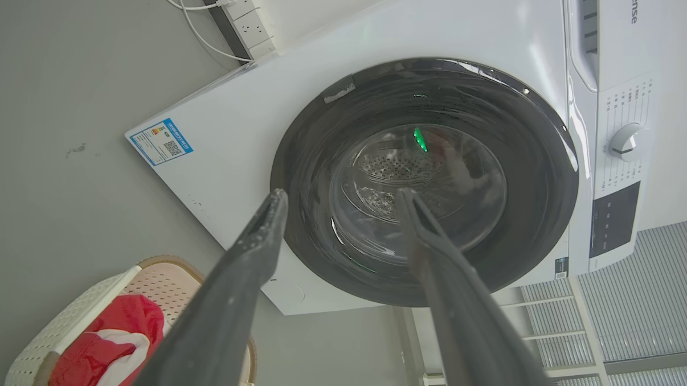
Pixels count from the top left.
The point at x=453, y=97 is at a depth of thirty-six centimetres.
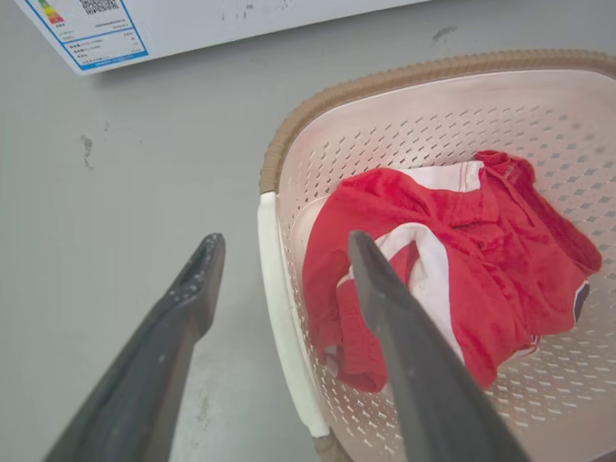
The point at x=262, y=398 is at a depth of thirty-one centimetres.
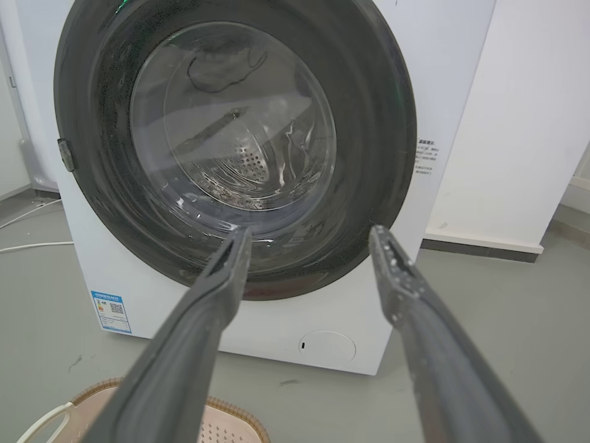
The point at x=225, y=416 is at a depth of forty-four centimetres.
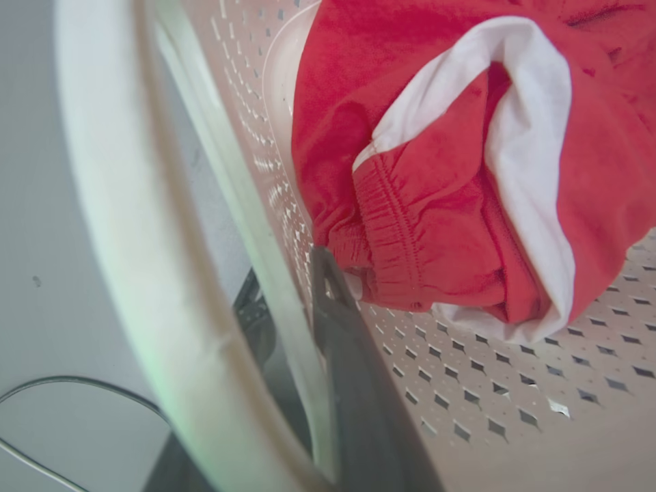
The point at x=20, y=117 is at a depth of thirty-seven centimetres.
